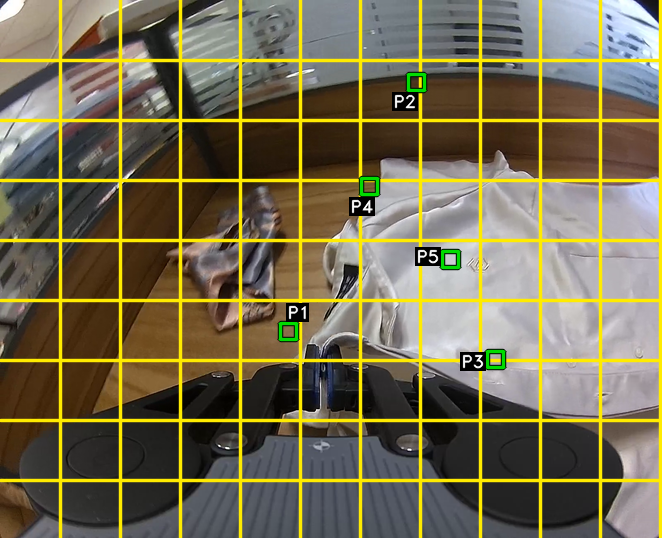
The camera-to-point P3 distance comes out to 20.9cm.
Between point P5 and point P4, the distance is 18.0cm.
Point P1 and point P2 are 37.0cm apart.
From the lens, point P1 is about 29.0cm away.
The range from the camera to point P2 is 36.0cm.
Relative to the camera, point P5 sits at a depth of 29.1cm.
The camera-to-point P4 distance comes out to 41.9cm.
